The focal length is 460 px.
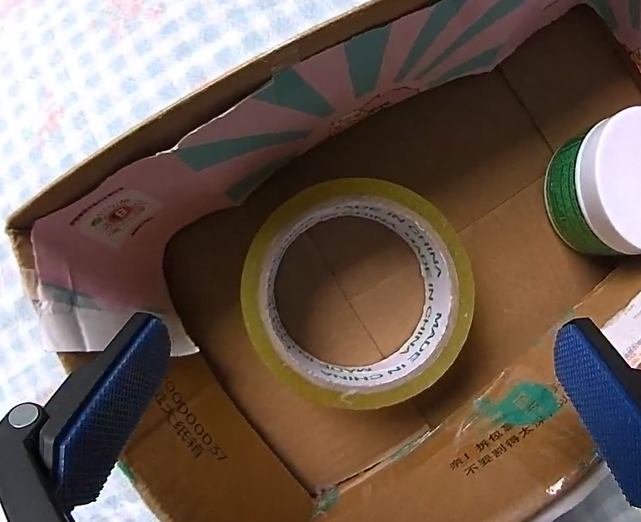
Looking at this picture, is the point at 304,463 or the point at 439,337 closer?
the point at 439,337

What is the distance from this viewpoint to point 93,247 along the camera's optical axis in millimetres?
173

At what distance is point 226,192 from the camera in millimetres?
205

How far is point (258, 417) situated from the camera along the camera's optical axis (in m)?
0.218

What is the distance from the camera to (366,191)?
0.611ft

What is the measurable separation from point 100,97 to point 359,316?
0.610 feet

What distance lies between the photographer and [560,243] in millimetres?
219

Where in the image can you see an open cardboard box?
(513, 448)

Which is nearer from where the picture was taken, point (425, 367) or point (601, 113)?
point (425, 367)

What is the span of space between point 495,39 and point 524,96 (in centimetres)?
4.4

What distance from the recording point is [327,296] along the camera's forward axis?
21.9cm

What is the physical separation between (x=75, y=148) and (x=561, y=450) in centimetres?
26.8

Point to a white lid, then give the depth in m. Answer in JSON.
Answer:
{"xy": [636, 192], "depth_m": 0.166}

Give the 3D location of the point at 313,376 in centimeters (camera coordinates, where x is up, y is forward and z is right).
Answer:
(-4.8, 18.8, -0.4)

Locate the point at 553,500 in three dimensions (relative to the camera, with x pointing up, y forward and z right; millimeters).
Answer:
(-74, 111, 66)

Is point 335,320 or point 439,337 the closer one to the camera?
point 439,337

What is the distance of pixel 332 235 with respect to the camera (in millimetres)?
219

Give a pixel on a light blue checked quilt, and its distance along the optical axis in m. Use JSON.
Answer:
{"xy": [67, 32], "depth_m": 0.230}

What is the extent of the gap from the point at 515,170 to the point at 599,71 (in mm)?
89

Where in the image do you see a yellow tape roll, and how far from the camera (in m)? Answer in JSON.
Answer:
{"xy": [359, 307], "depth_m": 0.218}

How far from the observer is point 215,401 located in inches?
8.11
